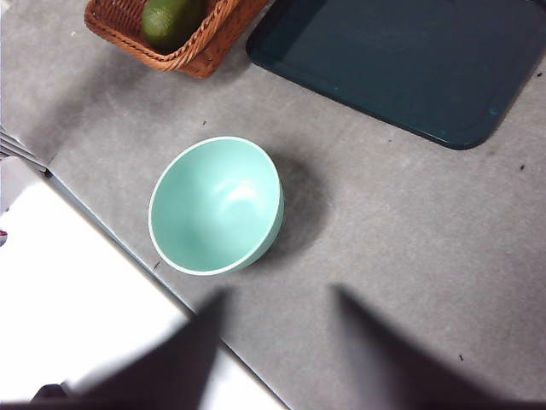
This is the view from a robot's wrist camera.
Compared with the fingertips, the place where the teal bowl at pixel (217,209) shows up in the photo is higher.
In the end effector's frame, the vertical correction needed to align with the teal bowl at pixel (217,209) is 67 millimetres down.
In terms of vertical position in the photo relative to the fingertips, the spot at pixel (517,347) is further down.
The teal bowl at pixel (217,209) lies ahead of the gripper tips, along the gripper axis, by 238 millimetres.
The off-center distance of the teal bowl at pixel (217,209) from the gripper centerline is 61 millimetres to the left.
